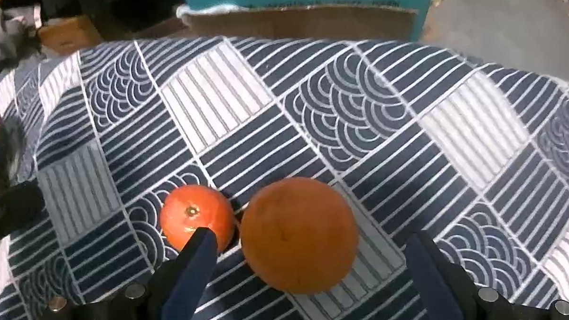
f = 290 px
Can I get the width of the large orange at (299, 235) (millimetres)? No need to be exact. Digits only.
59
